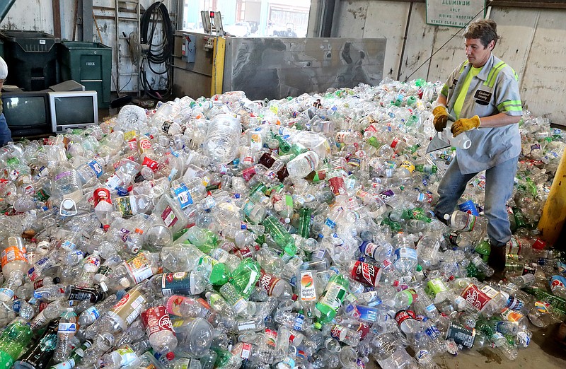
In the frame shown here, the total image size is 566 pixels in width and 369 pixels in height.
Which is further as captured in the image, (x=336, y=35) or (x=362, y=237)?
(x=336, y=35)

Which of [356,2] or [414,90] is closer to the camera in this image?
[414,90]

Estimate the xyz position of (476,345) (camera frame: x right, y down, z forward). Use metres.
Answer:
(1.16, 0.96, 2.56)

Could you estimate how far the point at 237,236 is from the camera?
2.61 metres

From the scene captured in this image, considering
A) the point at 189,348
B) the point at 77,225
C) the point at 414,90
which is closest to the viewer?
the point at 189,348

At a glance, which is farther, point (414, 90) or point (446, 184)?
point (414, 90)

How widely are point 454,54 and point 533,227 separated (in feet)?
16.0

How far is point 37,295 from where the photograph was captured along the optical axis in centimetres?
211

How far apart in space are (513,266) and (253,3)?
9.69m

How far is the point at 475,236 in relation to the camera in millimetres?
3379

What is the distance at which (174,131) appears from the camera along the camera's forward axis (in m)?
3.78

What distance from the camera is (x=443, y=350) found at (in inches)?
97.3

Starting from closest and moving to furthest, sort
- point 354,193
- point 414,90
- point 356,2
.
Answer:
point 354,193
point 414,90
point 356,2

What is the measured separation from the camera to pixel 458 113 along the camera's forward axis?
3.07 m

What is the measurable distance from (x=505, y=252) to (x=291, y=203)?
170 centimetres

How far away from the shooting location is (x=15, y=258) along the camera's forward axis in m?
2.28

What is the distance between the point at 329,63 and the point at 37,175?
16.4ft

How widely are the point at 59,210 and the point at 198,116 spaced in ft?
5.43

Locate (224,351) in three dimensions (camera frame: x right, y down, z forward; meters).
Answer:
(-0.28, 0.80, 2.05)

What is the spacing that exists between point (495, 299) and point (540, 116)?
5.26 metres

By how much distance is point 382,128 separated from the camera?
14.7 ft

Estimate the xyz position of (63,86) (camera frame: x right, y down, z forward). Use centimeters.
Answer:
(-268, -120, 522)

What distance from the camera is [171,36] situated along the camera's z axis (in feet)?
25.6
